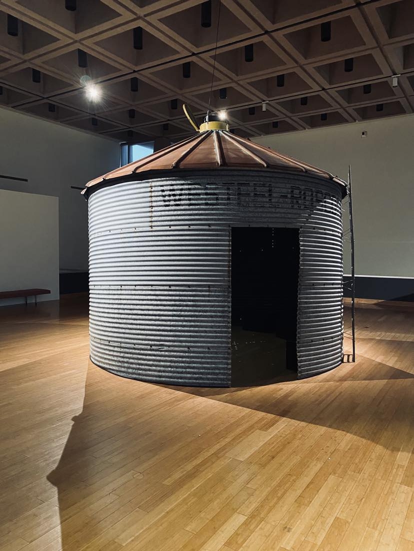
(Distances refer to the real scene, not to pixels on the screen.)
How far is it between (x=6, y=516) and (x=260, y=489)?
1.30 meters

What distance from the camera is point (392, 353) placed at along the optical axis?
19.0 feet

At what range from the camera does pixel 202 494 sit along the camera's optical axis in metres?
2.39

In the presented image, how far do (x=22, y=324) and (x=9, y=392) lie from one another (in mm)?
4210

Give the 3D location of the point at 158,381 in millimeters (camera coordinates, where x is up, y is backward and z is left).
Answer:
(-1039, -4371, 472)

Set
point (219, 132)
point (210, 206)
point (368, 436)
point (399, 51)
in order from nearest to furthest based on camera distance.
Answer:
point (368, 436), point (210, 206), point (219, 132), point (399, 51)

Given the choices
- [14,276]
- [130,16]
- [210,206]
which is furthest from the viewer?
[14,276]

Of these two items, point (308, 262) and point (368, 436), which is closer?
point (368, 436)

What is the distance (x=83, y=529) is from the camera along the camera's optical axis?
2088mm

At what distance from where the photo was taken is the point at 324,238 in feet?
15.6

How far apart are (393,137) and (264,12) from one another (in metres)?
5.88

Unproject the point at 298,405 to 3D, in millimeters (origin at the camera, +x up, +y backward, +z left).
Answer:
(-1105, -3795, -774)

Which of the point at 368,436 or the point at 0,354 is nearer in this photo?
the point at 368,436

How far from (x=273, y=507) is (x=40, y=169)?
11.9 m

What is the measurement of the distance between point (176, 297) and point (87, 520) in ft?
7.72

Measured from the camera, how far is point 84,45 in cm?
741

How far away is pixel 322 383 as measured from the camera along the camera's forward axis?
14.5 ft

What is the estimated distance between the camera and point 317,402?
3.88 metres

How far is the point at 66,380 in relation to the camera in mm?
4551

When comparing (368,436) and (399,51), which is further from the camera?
(399,51)

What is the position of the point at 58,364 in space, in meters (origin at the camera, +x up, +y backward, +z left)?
(-1.03, -5.18, 1.72)

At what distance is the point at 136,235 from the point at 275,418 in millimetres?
2193

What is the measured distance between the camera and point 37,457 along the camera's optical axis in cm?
284
